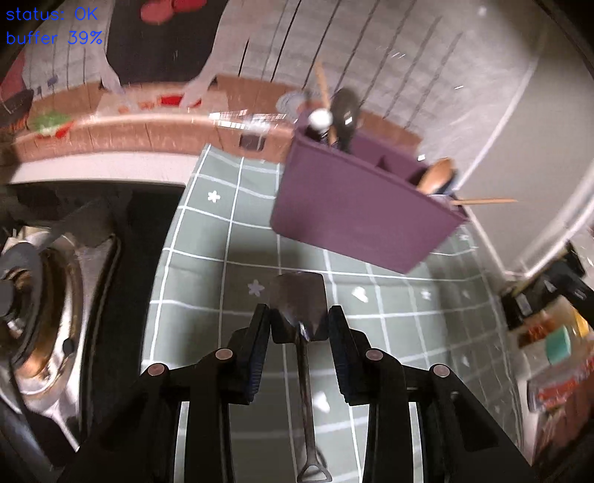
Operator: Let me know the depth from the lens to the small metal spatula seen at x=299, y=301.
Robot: ~119 mm
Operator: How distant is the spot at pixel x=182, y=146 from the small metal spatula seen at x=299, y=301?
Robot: ~269 mm
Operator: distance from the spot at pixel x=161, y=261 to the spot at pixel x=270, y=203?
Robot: ~137 mm
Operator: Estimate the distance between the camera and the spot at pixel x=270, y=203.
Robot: ~256 mm
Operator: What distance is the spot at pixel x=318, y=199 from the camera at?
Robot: ~191 mm
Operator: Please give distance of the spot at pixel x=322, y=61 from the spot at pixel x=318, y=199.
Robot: ~182 mm
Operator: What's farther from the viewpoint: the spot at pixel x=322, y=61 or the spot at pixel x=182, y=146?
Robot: the spot at pixel x=182, y=146
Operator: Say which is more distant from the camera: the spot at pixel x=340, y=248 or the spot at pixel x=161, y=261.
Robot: the spot at pixel x=340, y=248
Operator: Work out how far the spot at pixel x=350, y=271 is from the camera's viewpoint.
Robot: ~231 mm
